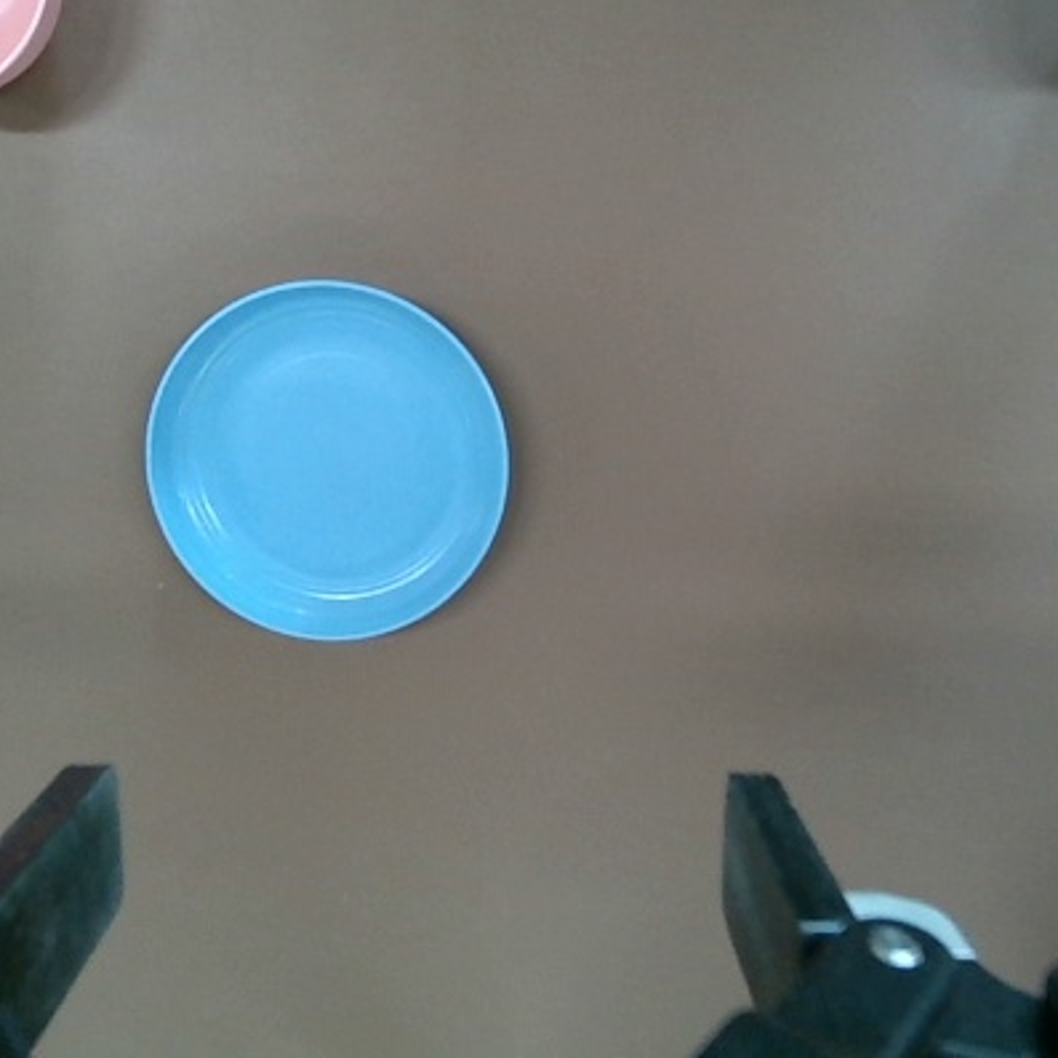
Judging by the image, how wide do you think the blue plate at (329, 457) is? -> ~7.8 inches.
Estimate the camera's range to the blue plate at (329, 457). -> ~22.9 inches.
